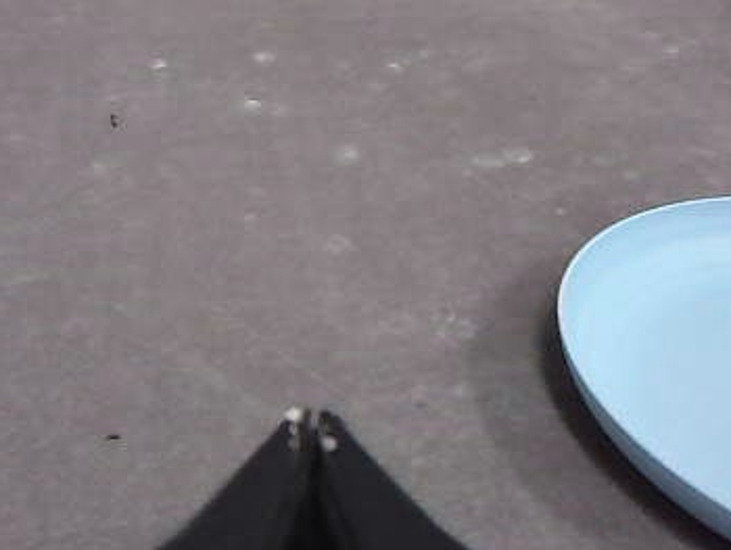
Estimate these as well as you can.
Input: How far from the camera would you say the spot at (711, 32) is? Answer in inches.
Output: ~25.7 in
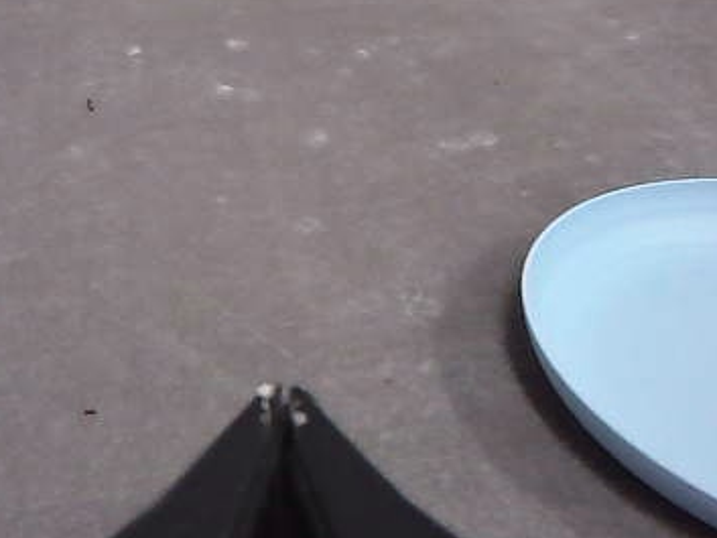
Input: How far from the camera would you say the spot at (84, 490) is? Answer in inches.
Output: ~10.9 in
